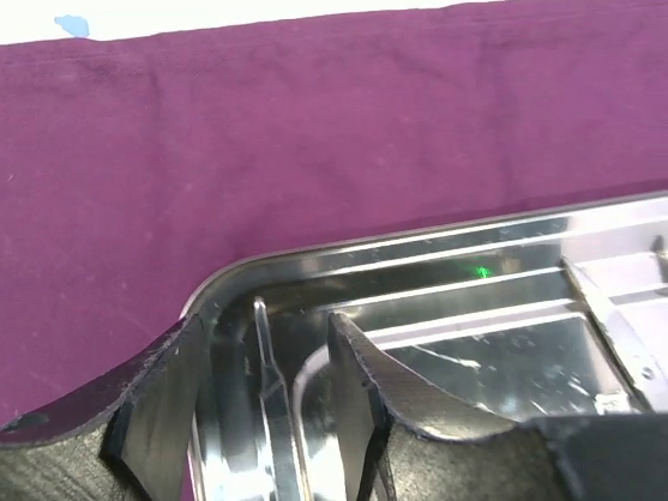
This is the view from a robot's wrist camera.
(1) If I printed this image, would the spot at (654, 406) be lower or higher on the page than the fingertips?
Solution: Lower
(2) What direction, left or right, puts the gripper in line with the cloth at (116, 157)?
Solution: Left
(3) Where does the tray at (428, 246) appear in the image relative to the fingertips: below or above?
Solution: Above
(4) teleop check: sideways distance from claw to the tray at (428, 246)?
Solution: Right 0.058 meters
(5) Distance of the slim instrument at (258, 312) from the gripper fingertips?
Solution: Approximately 0.023 meters
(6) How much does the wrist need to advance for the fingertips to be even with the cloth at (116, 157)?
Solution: Approximately 0.063 meters
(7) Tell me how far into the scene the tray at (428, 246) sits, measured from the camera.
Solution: Approximately 0.171 meters
